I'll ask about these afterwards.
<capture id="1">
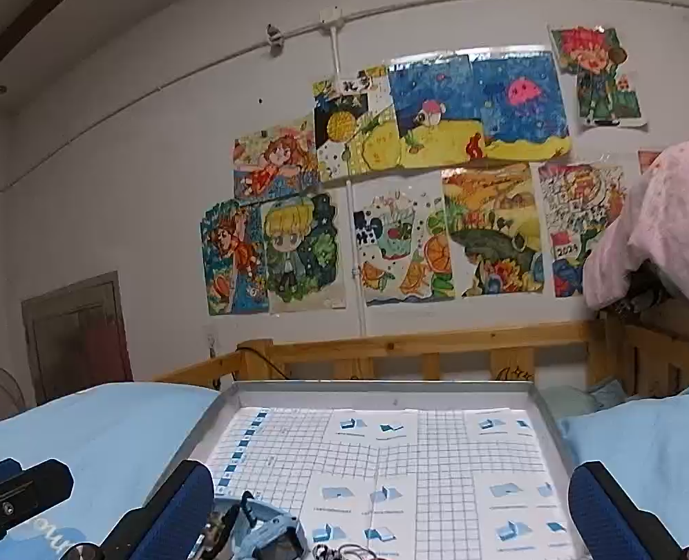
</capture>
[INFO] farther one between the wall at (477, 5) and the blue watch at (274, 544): The wall
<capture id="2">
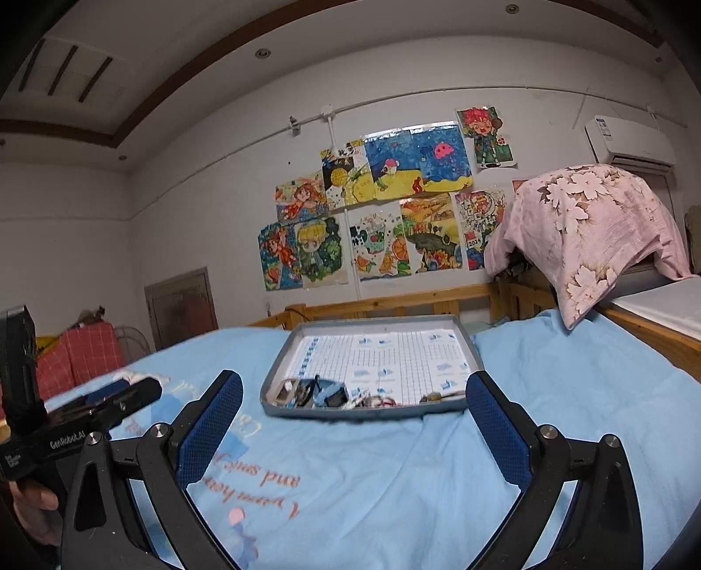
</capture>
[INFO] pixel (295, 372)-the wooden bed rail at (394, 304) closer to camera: Pixel (295, 372)
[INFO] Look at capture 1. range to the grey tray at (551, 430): 34.9 centimetres
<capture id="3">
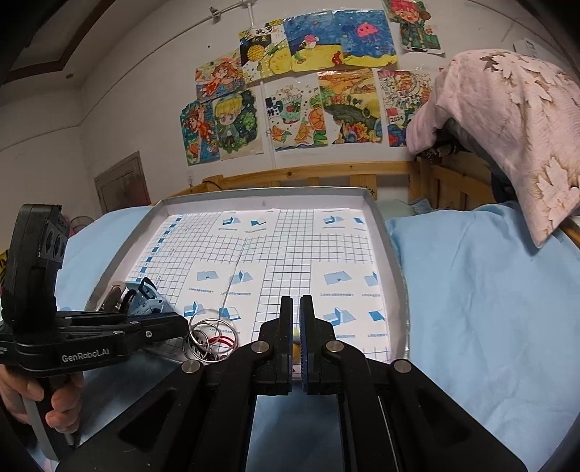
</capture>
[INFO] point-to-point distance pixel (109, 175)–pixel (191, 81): 119.4 centimetres
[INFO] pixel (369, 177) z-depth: 90.0 centimetres
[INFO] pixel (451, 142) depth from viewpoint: 51.2 centimetres
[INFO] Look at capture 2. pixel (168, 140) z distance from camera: 168.2 centimetres
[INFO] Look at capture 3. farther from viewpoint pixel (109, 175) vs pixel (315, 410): Pixel (109, 175)
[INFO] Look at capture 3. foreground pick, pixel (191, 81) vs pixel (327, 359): Pixel (327, 359)
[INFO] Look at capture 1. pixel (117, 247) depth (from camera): 156.2 centimetres
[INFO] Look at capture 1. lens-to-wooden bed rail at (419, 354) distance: 113.5 centimetres
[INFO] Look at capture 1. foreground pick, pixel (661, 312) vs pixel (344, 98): Pixel (661, 312)
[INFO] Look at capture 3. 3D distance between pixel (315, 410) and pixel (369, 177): 93.5 centimetres
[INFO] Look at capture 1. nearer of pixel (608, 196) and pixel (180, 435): Pixel (180, 435)
